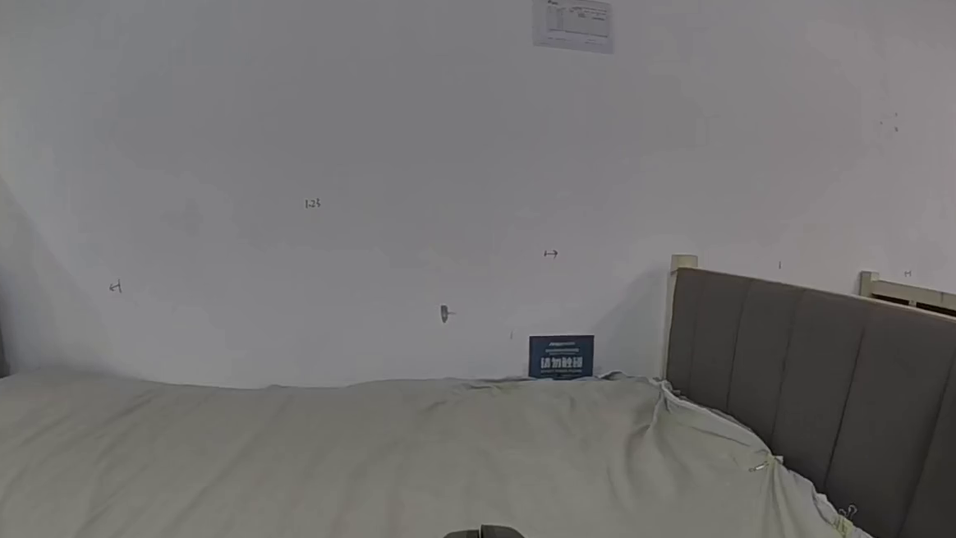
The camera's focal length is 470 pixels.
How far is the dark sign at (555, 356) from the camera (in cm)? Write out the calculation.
Physical size ≈ 17.6 cm
Opposite edges: (529, 356), (593, 356)
Size in the image = 593 − 529 = 64 px
Distance = focal length × physical size ÷ size in the image = 470 × 17.6 ÷ 64 = 129.2 cm
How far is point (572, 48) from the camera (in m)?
1.085
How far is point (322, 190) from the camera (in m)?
1.098
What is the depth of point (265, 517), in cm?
54.8
